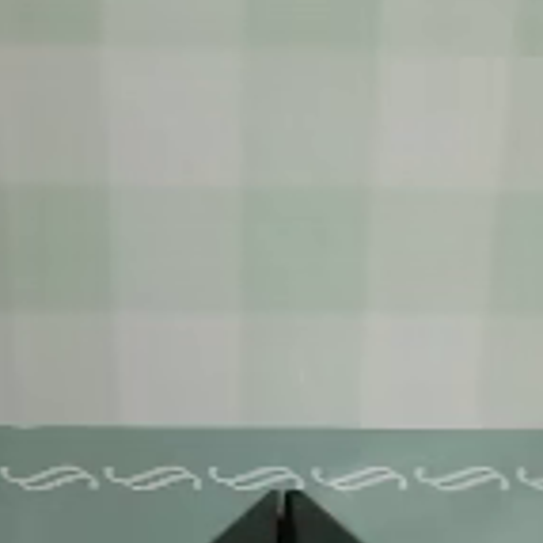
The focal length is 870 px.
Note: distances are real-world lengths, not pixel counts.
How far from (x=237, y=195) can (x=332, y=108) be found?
40 millimetres

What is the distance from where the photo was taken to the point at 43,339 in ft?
0.958

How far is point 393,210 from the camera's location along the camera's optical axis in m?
0.286

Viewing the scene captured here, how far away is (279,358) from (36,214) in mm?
93

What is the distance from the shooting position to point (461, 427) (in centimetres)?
30.6

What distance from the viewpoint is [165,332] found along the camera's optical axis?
0.293m

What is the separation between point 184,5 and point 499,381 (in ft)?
0.532

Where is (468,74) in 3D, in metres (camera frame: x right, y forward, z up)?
(0.061, 0.277, 0.061)

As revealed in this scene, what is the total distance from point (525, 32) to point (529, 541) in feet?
0.591

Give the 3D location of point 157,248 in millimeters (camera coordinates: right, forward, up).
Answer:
(-37, 286, 7)

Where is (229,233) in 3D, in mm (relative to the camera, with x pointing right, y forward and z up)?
(-14, 286, 12)

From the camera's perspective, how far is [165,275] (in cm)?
28.8

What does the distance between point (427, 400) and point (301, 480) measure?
0.175ft

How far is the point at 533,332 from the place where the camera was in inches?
11.77

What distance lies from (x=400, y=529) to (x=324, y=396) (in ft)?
0.199

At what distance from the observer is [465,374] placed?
302 millimetres

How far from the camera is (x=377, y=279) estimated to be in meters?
0.292

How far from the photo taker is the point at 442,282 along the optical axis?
0.293m
